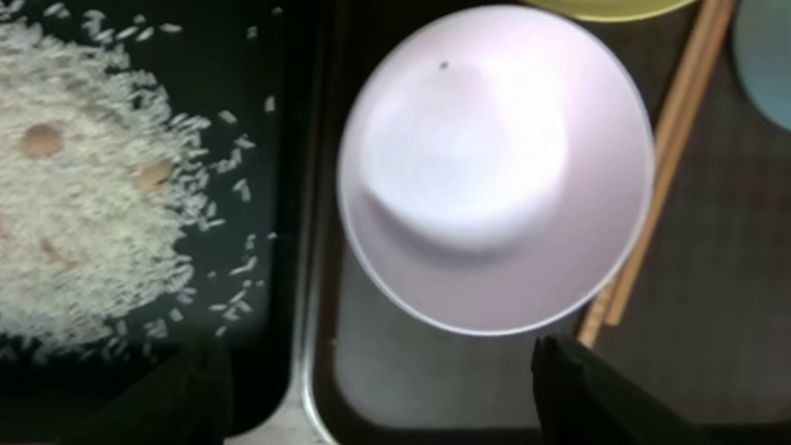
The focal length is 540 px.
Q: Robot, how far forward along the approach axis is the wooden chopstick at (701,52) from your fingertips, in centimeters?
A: Approx. 18.1 cm
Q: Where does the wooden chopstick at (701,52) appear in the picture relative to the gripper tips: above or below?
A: Above
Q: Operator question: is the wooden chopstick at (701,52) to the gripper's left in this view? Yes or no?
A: No
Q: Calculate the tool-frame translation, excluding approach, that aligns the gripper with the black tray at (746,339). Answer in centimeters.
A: 19.0 cm right; 12.8 cm down
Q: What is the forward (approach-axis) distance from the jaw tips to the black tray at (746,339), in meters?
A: Approx. 0.140 m
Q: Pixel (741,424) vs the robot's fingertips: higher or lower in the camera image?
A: Lower
